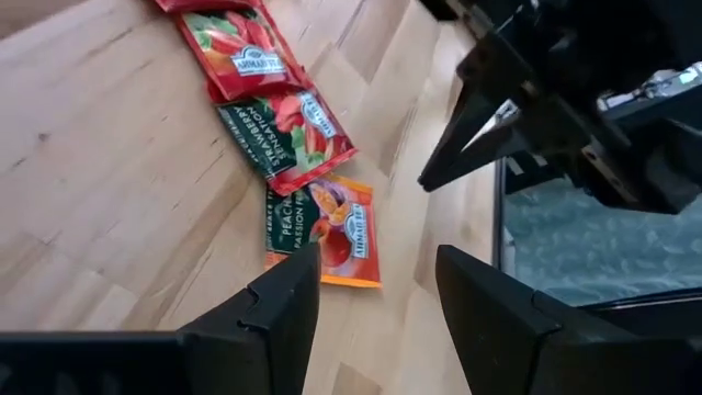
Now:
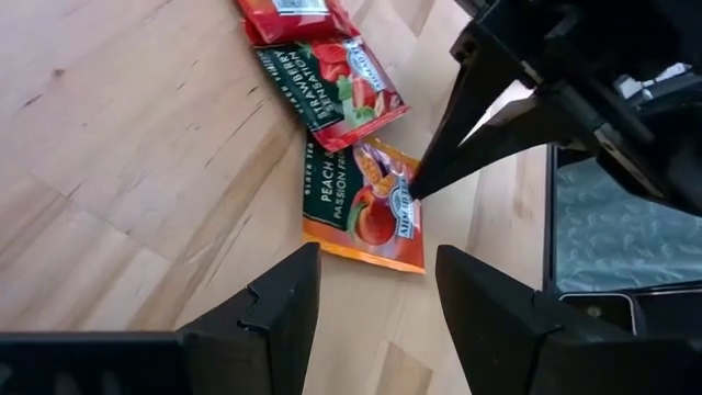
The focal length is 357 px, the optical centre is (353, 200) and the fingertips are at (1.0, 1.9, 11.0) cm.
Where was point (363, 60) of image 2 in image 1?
[316, 110]
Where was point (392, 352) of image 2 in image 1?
[342, 371]
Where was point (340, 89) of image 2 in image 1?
[293, 138]
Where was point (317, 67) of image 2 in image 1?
[273, 119]
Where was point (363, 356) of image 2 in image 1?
[316, 374]
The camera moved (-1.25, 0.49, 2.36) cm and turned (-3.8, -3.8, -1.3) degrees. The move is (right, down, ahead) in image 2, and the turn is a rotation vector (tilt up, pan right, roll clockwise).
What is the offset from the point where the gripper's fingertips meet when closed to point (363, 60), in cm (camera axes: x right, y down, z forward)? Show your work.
Match in image 1: (316, 110)
Lens distortion: small
Without the rotation = (316, 110) rotated by (3.8, 3.8, 1.3) degrees = (342, 84)
Disparity in y = 84 - 60 = 24 px
Pixels from centre = 84 - 200 = -116 px
Depth = (focal length · move down - pixels from centre · move ahead) / disparity = (357 · 0.49 - (-116) · 2.36) / 24 = (174.93 - (-273.76)) / 24 = 448.69 / 24 = 18.7 cm
Right of the camera = (x - centre x) · depth / focal length = (363 - 353) · 18.7 / 357 = 0.5 cm
Down from the camera = (y - centre y) · depth / focal length = (60 - 200) · 18.7 / 357 = -7.3 cm
From the fingertips = (right, down, depth) - fingertips = (0.5, -7.3, 18.7) - (1.0, 1.9, 11.0) = (-0.5, -9.2, 7.7) cm
Between the fingers? no
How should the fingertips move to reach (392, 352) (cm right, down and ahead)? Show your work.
Match in image 1: (342, 371)
Lens distortion: small
Without the rotation = (342, 371) rotated by (3.8, 3.8, 1.3) degrees = (362, 343)
Disparity in x = 362 - 392 = -30 px
Pixels from centre = 362 - 353 = 9 px
Depth = (focal length · move right - pixels from centre · move ahead) / disparity = (357 · (-1.25) - 9 · 2.36) / (-30) = (-446.25 - 21.24) / (-30) = -467.49 / (-30) = 15.6 cm
Right of the camera = (x - centre x) · depth / focal length = (392 - 353) · 15.6 / 357 = 1.7 cm
Down from the camera = (y - centre y) · depth / focal length = (352 - 200) · 15.6 / 357 = 6.6 cm
From the fingertips = (right, down, depth) - fingertips = (1.7, 6.6, 15.6) - (1.0, 1.9, 11.0) = (0.7, 4.7, 4.6) cm
Between the fingers? no
